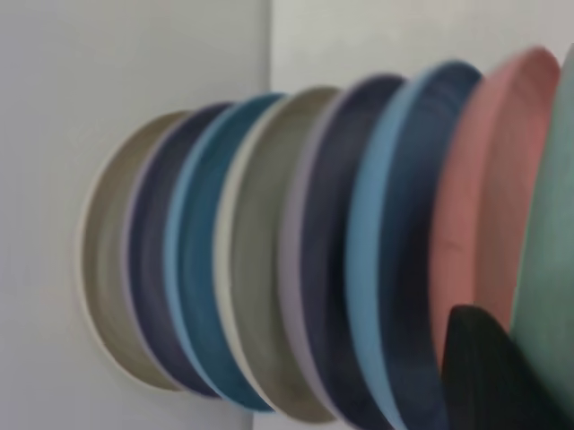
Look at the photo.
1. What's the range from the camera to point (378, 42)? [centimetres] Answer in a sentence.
Point (378, 42) has a depth from the camera of 40.4 cm.
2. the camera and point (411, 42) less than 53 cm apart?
yes
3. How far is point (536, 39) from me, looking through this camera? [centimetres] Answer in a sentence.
In this image, the depth of point (536, 39) is roughly 33.3 cm.
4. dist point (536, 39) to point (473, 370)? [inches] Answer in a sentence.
As the crow flies, point (536, 39) to point (473, 370) is 11.5 in.
